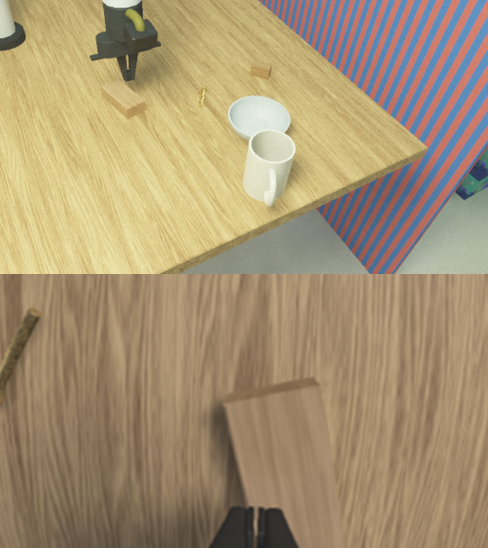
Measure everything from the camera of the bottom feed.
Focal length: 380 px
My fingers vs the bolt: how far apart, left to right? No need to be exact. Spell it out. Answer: twelve centimetres left
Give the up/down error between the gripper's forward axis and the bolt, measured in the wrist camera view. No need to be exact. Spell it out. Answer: five centimetres up
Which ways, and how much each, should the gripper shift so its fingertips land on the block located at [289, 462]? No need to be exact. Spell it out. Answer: one centimetre right, one centimetre up, three centimetres forward
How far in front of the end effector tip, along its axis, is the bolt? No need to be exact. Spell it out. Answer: four centimetres
